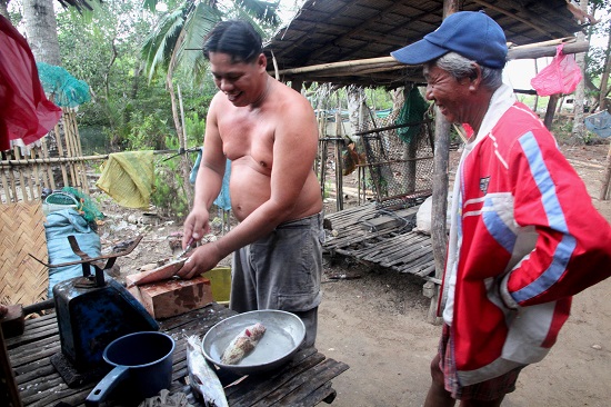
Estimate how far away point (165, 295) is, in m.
1.775
